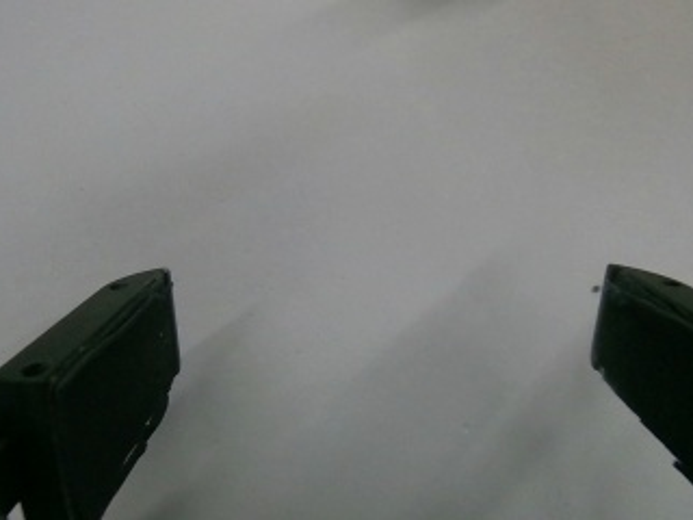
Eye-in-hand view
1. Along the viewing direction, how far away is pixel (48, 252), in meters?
0.125 m
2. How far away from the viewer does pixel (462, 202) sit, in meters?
0.143 m
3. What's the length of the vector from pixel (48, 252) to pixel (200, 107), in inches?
2.6 in
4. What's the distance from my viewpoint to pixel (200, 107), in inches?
6.1 in
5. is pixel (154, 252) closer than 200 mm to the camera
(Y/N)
Y
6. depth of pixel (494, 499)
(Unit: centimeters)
10.4 cm
